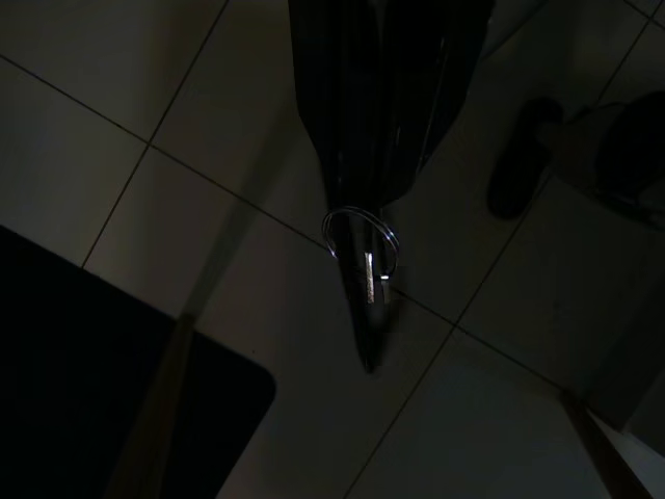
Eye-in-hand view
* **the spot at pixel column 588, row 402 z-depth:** 66.4 centimetres
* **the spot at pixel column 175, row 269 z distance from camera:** 66.1 centimetres
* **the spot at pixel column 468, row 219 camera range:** 63.1 centimetres
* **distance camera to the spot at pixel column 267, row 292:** 66.4 centimetres
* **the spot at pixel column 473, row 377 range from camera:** 67.0 centimetres
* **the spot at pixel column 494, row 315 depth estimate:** 65.3 centimetres
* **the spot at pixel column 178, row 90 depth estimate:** 63.2 centimetres
